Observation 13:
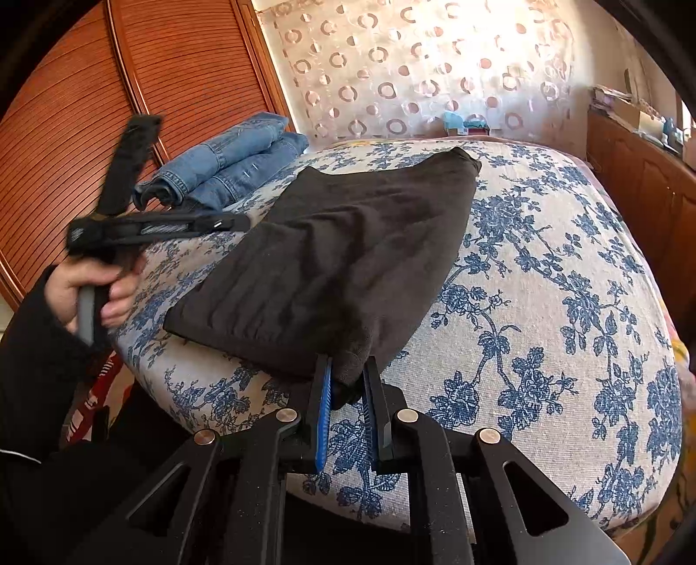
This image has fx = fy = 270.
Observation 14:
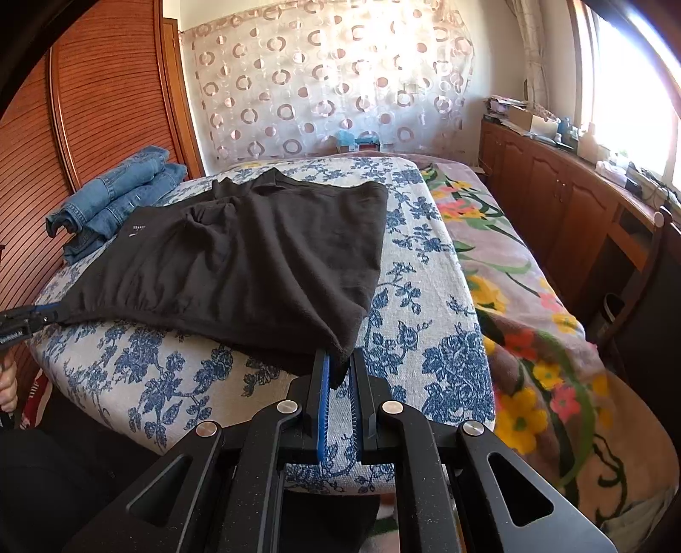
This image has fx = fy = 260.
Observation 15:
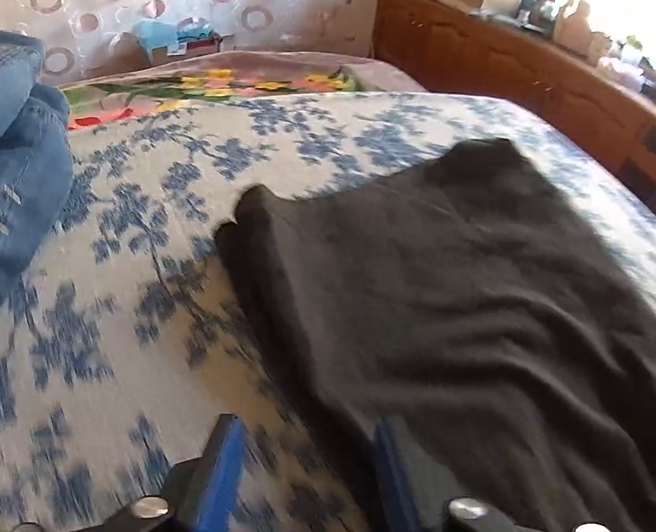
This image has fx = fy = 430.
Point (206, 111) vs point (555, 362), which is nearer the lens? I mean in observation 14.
point (555, 362)
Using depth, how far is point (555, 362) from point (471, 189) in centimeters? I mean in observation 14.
100.6cm
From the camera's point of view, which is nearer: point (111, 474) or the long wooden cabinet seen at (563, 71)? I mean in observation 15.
point (111, 474)
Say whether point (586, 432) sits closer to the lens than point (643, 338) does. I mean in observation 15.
yes
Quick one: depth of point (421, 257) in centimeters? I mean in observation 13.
17.7cm
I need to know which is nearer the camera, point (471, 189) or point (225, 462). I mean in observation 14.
point (225, 462)
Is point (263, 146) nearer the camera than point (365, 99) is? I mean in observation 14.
no
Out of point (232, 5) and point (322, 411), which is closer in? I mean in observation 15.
point (322, 411)
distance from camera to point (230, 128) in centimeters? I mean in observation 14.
186.8cm
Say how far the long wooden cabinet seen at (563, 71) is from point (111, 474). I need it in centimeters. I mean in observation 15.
163.0cm
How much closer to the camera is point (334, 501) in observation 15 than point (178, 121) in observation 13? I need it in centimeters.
58.2cm
